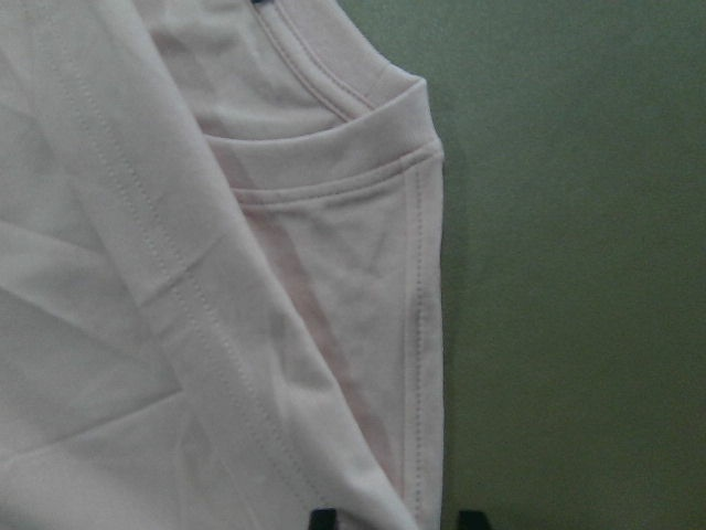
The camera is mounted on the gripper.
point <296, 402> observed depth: 15.6 centimetres
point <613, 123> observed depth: 15.6 centimetres
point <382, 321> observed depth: 15.7 centimetres
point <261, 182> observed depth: 16.3 centimetres
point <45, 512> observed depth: 15.9 centimetres
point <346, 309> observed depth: 15.8 centimetres
